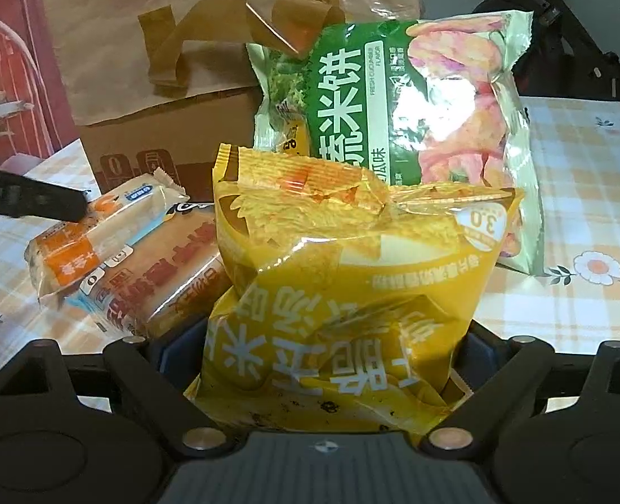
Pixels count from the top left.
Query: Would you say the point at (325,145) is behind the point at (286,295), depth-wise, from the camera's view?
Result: Yes
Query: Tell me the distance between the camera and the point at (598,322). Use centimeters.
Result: 16.8
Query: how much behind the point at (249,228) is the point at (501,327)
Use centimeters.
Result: 6.7
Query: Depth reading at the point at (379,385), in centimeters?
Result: 10.1
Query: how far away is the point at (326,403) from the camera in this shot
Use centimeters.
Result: 10.3
